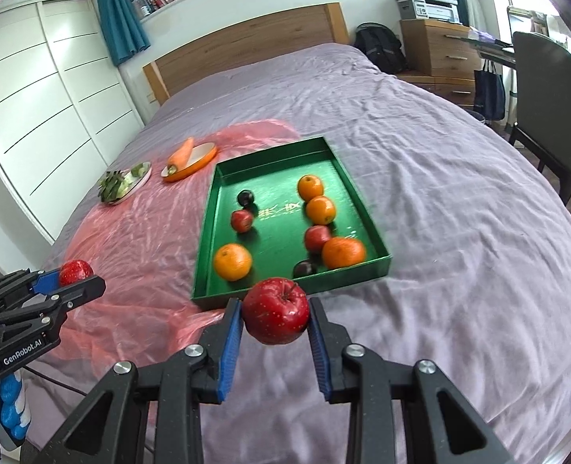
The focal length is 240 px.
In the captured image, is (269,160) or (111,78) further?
(111,78)

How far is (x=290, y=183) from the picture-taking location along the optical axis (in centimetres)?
40.2

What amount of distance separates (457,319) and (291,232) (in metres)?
0.229

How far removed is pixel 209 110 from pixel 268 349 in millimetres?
1096

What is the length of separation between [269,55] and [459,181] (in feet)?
5.487

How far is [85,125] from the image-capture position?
109.2cm

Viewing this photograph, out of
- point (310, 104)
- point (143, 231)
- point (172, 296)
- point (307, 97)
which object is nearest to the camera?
point (172, 296)

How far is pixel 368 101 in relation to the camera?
61.7 cm

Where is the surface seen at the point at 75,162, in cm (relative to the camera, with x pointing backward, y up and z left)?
(-103.0, 44.8, 127.6)

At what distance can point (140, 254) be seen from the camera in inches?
14.89

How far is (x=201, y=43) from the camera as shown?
1.316 m

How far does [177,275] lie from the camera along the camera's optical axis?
1.038 feet

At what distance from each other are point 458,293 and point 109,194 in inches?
32.36

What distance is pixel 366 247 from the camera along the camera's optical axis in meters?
0.275

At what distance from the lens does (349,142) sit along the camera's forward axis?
45.8 centimetres

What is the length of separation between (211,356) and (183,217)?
0.383 metres

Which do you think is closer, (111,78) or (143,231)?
(143,231)

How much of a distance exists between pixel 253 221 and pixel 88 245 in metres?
0.464

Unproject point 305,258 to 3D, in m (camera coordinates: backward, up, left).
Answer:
(-0.287, -0.031, -0.023)

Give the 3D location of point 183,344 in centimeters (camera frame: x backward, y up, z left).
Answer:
(-20.5, -11.0, 9.9)

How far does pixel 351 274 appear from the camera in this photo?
24.0 cm

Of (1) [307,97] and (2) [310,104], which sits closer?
(2) [310,104]

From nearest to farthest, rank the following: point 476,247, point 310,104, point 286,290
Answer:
point 286,290 → point 476,247 → point 310,104
